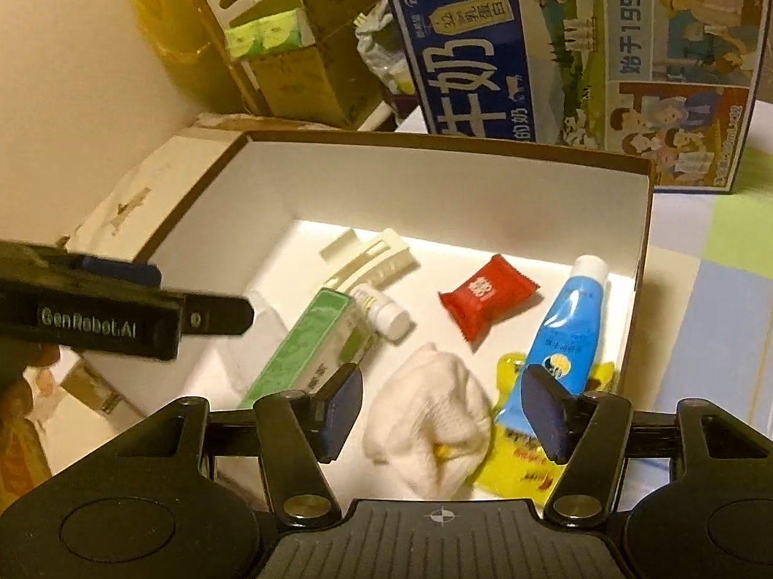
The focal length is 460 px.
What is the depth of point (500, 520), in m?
0.06
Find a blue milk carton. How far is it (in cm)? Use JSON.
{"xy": [625, 39], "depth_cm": 28.3}
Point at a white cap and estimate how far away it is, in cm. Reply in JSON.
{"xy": [591, 267], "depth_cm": 32.1}
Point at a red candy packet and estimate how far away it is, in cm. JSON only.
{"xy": [499, 286], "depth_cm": 33.5}
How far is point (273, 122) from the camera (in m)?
1.22
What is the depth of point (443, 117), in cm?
37.3
